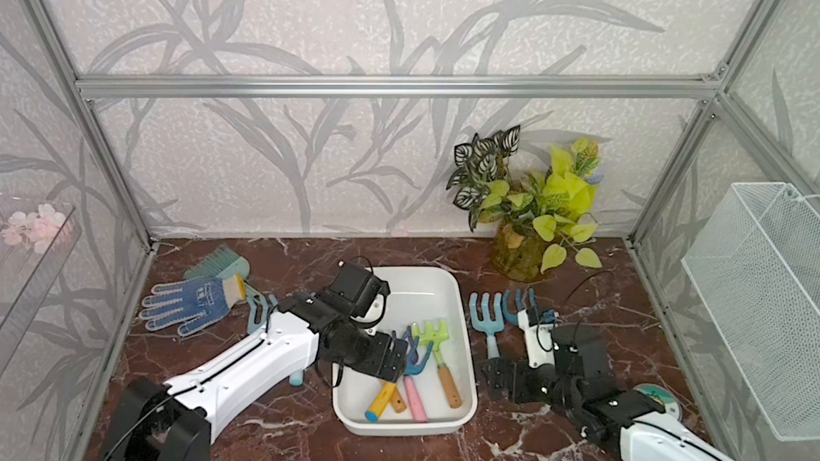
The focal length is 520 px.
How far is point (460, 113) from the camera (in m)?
1.033
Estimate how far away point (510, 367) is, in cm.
77.3
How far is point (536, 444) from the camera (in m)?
0.914
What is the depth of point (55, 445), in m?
0.932
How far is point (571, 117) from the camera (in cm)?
104.1
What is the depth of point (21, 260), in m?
0.766
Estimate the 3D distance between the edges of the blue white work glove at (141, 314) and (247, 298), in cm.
22.8
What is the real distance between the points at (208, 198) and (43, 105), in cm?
36.4
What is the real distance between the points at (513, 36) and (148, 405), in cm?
84.2
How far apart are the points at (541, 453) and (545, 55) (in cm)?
71.5
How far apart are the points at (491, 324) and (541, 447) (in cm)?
26.5
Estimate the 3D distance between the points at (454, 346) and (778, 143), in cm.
64.3
